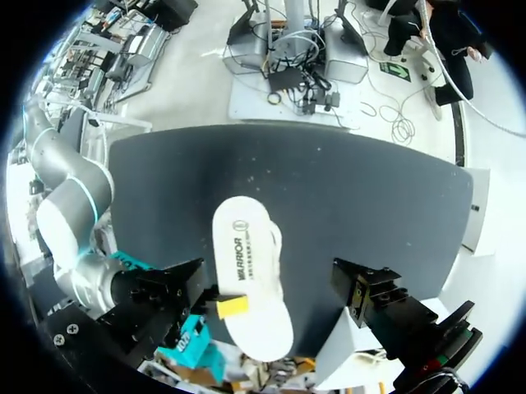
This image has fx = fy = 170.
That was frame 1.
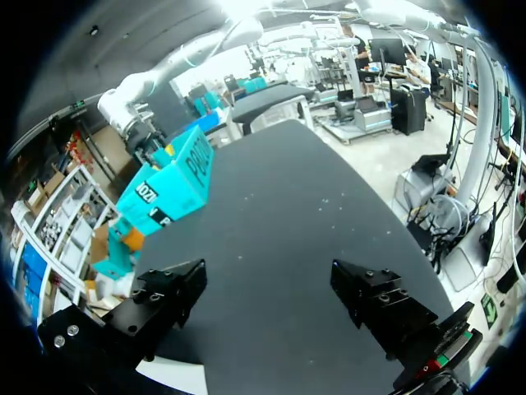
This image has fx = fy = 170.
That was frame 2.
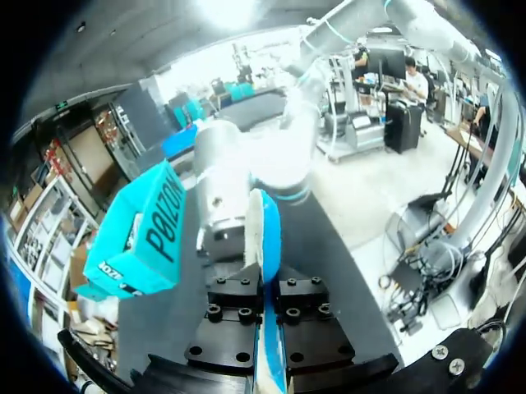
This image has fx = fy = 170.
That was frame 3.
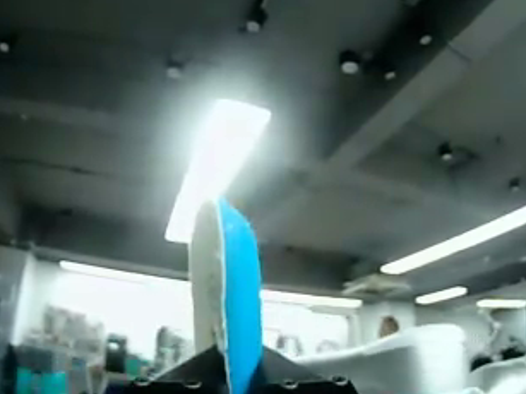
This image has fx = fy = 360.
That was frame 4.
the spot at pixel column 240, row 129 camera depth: 211.4 cm
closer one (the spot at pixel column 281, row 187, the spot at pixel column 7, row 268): the spot at pixel column 281, row 187
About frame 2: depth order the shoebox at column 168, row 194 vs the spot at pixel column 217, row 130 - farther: the spot at pixel column 217, row 130
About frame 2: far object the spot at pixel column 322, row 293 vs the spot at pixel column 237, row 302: the spot at pixel column 237, row 302
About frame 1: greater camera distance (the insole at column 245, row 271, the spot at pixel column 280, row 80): the spot at pixel column 280, row 80
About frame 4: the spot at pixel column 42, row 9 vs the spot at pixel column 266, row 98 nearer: the spot at pixel column 42, row 9
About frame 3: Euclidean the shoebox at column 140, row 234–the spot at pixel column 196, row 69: 496.8 cm
